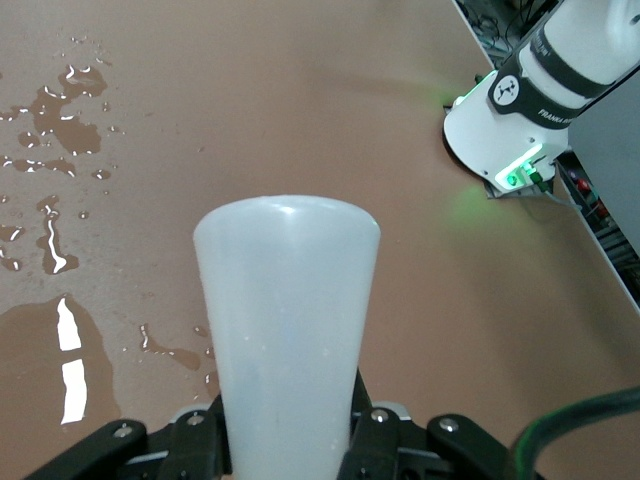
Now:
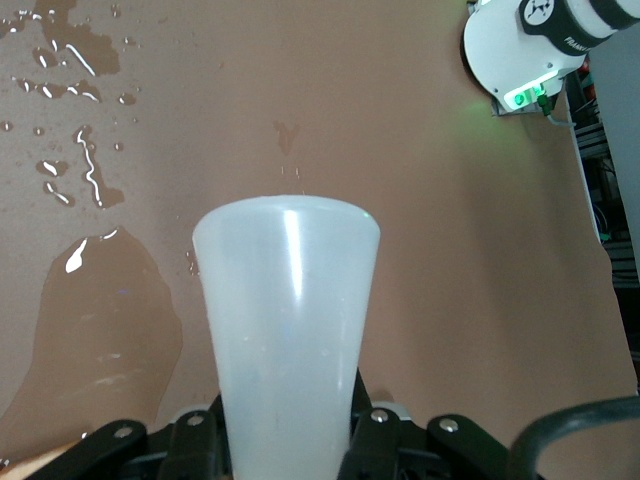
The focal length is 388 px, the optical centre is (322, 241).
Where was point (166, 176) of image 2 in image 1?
[129, 244]
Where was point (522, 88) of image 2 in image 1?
[511, 167]
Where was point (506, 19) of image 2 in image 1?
[479, 108]
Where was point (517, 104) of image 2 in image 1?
[511, 185]
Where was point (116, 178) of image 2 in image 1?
[74, 244]
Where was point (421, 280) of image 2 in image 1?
[432, 368]
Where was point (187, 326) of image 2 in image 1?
[128, 416]
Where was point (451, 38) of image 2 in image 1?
[432, 132]
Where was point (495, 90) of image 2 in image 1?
[485, 172]
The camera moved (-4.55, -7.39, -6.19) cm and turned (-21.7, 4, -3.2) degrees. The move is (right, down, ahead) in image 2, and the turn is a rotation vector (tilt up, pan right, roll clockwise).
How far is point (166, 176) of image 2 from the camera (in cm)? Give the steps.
Match in image 1: (129, 244)
Lens distortion: small
With the camera's turn undone = (129, 244) rotated by (21.7, -4, 3.2) degrees = (81, 73)
Parallax in y = 73 − 176 = -103 px
Pixels from centre = 73 − 241 = -168 px
Depth = (focal length × move down − pixels from centre × move ahead) ÷ parallax = (388 × (-7.39) − (-168) × (-6.19)) ÷ (-103) = (-2867.32 − 1039.92) ÷ (-103) = -3907.24 ÷ (-103) = 37.9 cm
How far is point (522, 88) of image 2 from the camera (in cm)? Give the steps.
Match in image 1: (511, 167)
Lens distortion: small
With the camera's turn undone = (511, 167) rotated by (21.7, -4, 3.2) degrees = (513, 12)
Parallax in y = 12 − 88 = -76 px
Pixels from centre = 12 − 241 = -229 px
Depth = (focal length × move down − pixels from centre × move ahead) ÷ parallax = (388 × (-7.39) − (-229) × (-6.19)) ÷ (-76) = (-2867.32 − 1417.51) ÷ (-76) = -4284.83 ÷ (-76) = 56.4 cm
